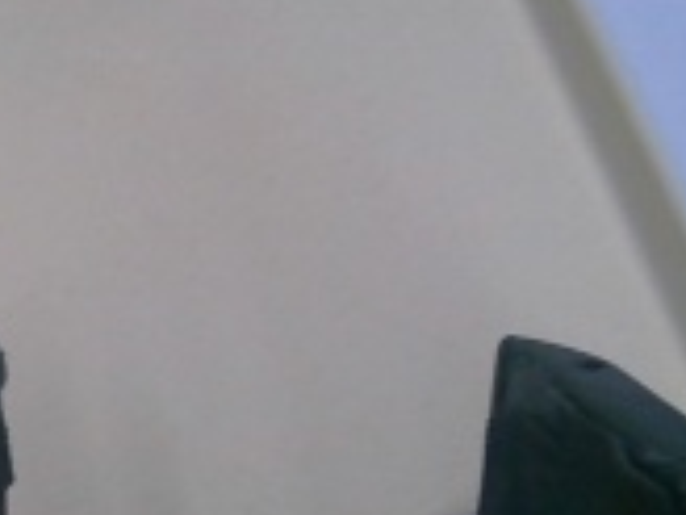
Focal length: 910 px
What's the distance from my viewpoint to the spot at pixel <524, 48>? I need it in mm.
269

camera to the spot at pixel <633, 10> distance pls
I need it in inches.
11.6

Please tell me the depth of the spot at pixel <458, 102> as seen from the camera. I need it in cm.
25.3

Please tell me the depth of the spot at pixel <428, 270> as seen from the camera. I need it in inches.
8.9

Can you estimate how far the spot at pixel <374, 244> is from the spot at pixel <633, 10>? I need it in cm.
12.3

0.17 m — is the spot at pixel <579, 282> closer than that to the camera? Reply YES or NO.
NO.

